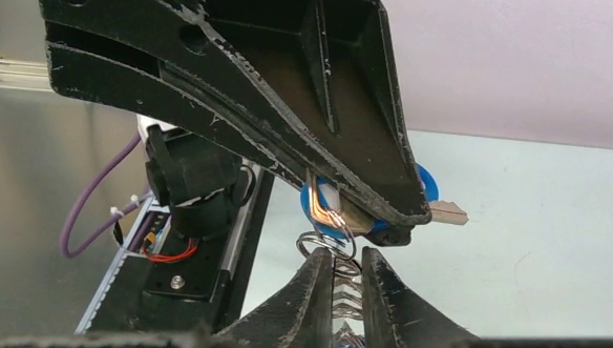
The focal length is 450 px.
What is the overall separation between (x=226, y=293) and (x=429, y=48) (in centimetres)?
46.4

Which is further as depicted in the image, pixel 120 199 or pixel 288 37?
pixel 120 199

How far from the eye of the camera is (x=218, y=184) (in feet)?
1.51

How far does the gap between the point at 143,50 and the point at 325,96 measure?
0.179 feet

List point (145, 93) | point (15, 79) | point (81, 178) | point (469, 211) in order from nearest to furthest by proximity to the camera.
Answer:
1. point (145, 93)
2. point (469, 211)
3. point (81, 178)
4. point (15, 79)

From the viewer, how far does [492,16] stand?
635mm

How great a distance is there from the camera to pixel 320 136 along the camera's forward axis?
0.435ft

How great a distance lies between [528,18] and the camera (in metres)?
0.63

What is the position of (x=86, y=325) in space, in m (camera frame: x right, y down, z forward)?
(-0.214, 0.148, 0.451)

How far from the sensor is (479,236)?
21.08 inches

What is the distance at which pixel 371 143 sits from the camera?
0.14 metres

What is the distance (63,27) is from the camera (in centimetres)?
13.8

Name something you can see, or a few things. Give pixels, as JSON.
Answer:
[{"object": "keyring", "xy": [331, 238]}]

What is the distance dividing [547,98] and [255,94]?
27.63 inches

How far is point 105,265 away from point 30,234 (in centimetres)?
10.8

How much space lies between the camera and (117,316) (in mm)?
456

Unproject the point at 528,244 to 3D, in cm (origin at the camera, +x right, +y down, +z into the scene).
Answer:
(27.2, 8.5, 52.4)

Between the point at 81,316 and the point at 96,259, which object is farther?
the point at 96,259
